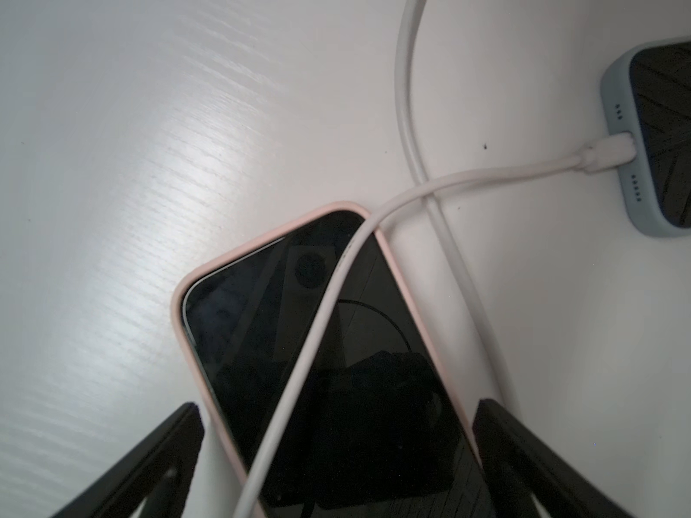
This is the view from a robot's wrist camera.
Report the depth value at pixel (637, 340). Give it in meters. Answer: 0.124
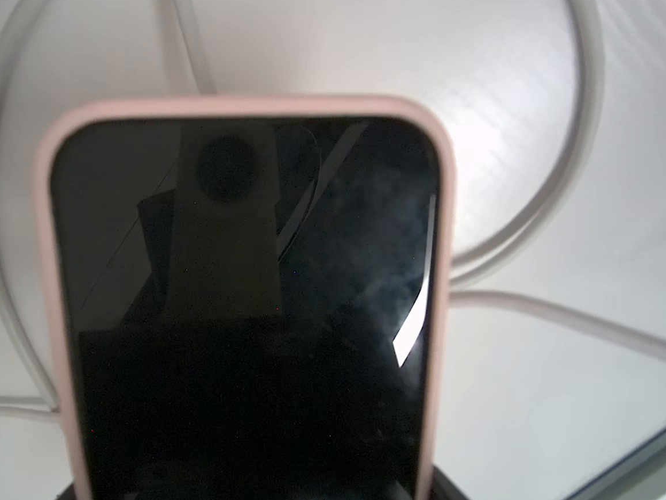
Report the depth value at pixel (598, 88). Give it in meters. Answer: 0.138
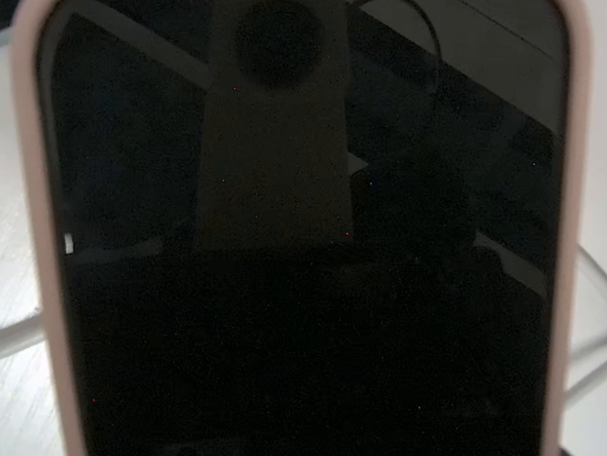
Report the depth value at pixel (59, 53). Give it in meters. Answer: 0.064
